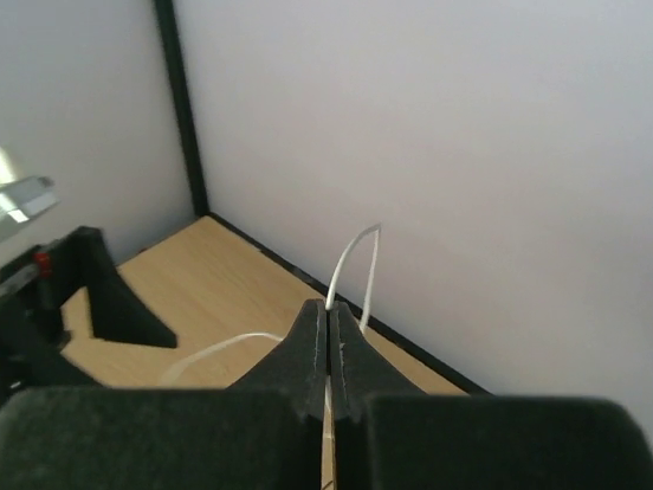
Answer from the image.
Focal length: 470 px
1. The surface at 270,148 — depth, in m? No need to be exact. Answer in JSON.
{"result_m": 0.84}
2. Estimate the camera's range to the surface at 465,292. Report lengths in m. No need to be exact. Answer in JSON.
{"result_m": 0.70}
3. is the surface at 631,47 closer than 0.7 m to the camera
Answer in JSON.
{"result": true}
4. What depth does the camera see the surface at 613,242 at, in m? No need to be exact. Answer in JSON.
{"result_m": 0.50}
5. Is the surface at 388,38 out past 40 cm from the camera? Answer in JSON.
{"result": true}
